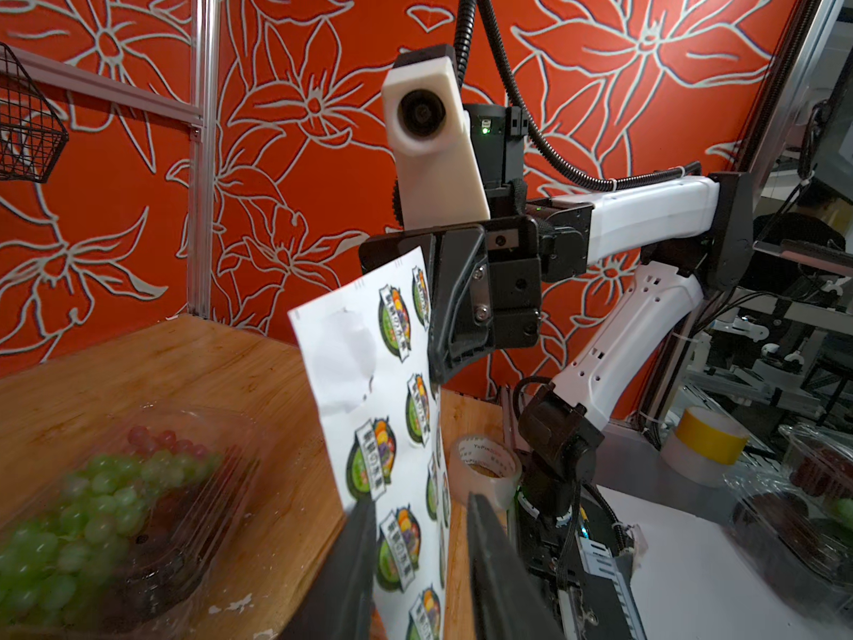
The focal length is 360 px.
Should the hand be moved left or right to match up with the sticker sheet at (362, 327)?
=> left
What's the range from the camera to the sticker sheet at (362, 327)?
=> 0.096 metres
In the wrist camera's image, what's the vertical gap between the sticker sheet at (362, 327) and the gripper's pointing direction?
=> up 0.041 metres
